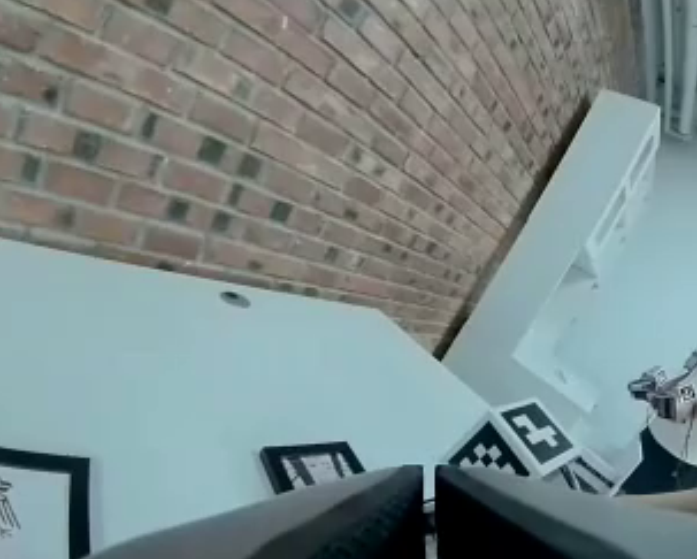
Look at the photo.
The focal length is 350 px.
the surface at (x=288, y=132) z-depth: 661 mm
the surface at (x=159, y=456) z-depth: 299 mm
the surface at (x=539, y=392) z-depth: 1130 mm
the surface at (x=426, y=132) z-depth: 850 mm
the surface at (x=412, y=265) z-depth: 1096 mm
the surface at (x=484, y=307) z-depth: 1341 mm
